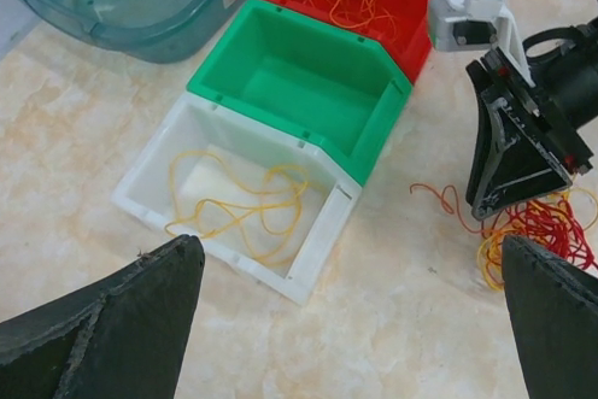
Relative to where the hand is now, is the white bin at pixel 253,148 left or right? Answer: Left.
how far do I still have to push forward to be even with the white bin at pixel 253,148
Don't use digits. Answer: Two hundred sixty-one millimetres.
